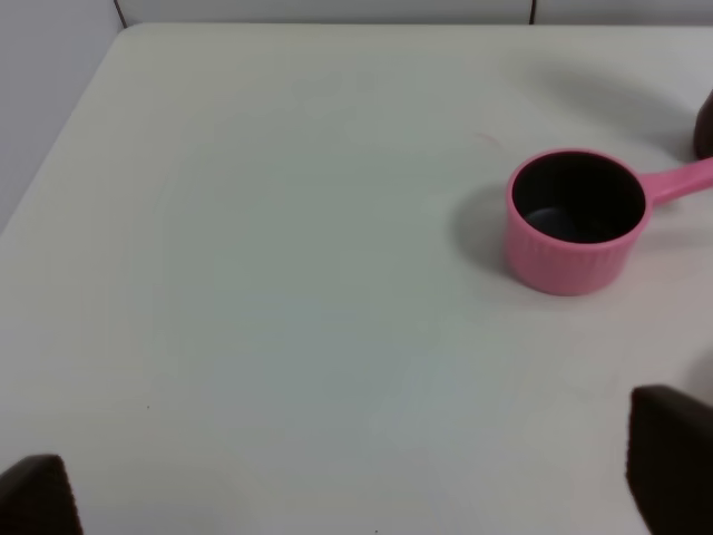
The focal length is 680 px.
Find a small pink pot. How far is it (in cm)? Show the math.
Pixel: (580, 206)
Opposite edges: (607, 283), (610, 157)
Apparent span = √((610 − 607)² + (283 − 157)²) = 126 px
Physical span ≈ 8.2 cm
Distance = focal length × physical span ÷ apparent span = 680 × 8.2 ÷ 126 = 44.3 cm
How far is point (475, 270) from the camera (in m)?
0.474
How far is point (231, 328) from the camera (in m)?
0.457
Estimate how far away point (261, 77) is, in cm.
63.6
